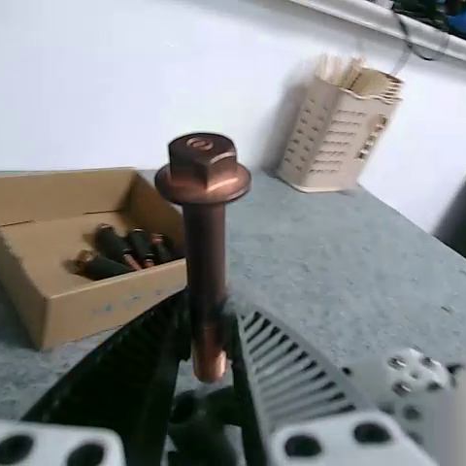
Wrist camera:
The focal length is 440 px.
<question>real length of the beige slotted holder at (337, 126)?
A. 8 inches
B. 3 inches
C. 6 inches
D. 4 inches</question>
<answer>A</answer>
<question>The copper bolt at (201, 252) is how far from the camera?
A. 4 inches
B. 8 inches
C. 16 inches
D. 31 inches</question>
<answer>A</answer>
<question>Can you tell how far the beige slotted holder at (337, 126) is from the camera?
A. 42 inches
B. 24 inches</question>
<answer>B</answer>
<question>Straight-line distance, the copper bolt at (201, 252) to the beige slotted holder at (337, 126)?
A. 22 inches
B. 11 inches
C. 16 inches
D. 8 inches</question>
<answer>A</answer>
